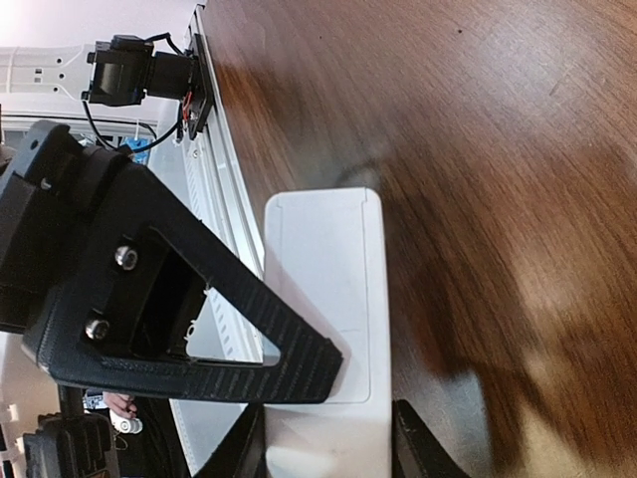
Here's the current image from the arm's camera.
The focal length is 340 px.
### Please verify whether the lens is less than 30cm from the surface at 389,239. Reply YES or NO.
YES

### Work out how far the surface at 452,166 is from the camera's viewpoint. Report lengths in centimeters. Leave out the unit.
12.3

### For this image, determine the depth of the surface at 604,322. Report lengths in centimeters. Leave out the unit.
7.6

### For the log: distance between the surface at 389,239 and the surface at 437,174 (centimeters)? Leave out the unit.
3.7

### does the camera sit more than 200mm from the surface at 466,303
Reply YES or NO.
NO

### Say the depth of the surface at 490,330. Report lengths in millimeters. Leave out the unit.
109

